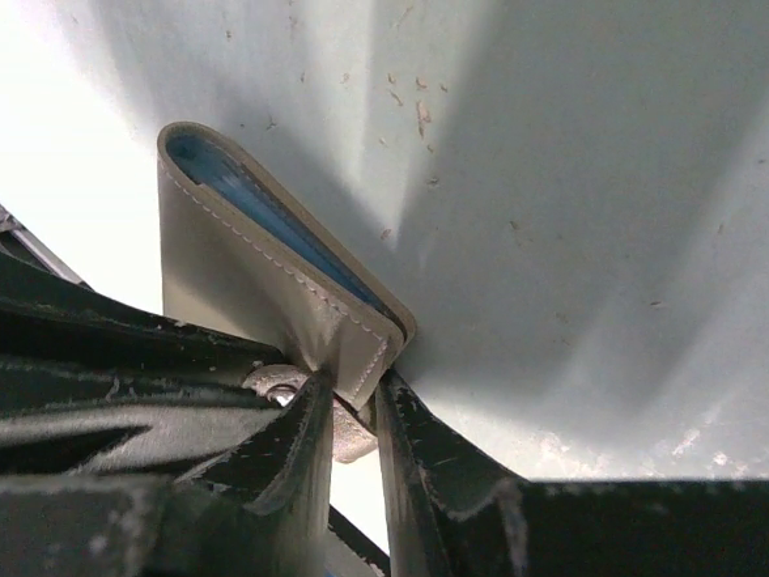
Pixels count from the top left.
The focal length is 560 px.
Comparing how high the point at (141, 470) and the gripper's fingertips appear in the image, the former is lower.
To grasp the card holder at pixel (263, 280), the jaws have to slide left.
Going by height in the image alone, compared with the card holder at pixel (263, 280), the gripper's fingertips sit lower.
